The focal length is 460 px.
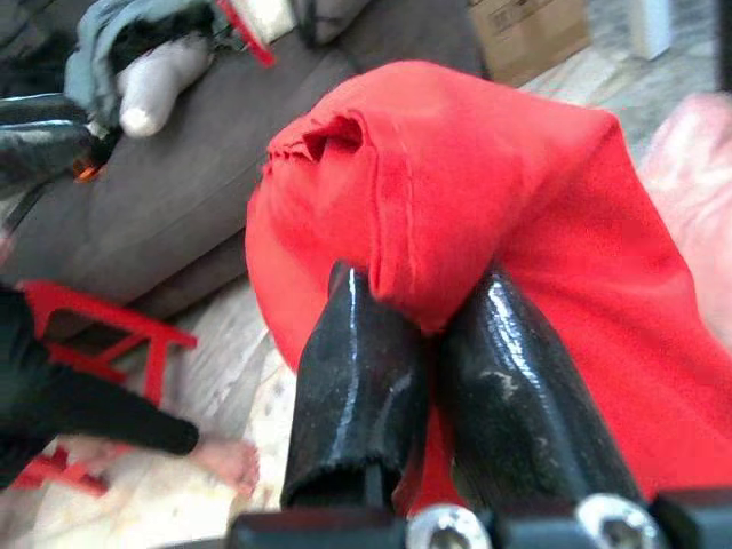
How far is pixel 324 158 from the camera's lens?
3.47 inches

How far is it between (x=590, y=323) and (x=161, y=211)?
963 millimetres

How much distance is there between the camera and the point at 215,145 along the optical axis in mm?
901

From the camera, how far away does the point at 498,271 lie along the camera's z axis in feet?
0.22

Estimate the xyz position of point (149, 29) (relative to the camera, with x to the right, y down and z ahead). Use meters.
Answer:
(-0.425, -0.474, 0.904)

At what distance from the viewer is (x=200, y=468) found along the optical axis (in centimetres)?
102.4

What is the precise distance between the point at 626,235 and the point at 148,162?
101.2 centimetres

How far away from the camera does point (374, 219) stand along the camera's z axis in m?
0.06

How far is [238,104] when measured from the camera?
901 millimetres

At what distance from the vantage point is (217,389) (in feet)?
3.89

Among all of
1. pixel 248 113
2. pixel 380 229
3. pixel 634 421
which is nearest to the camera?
pixel 380 229

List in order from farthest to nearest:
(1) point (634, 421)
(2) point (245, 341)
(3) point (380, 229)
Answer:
1. (2) point (245, 341)
2. (1) point (634, 421)
3. (3) point (380, 229)

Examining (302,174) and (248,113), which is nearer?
(302,174)

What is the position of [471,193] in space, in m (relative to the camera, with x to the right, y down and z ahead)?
(0.015, -0.010, 0.064)

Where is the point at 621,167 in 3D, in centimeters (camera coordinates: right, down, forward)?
(5.6, -2.2, 9.9)

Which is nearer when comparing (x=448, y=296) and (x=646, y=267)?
(x=448, y=296)

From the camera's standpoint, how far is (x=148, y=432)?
2.927ft

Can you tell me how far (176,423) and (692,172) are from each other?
0.95 metres

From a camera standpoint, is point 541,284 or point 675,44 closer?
point 541,284

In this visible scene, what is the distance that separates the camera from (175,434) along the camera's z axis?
3.025 ft

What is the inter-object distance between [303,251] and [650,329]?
8.0 centimetres

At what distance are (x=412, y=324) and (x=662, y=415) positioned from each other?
2.73 inches

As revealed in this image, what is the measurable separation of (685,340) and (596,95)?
111.3cm
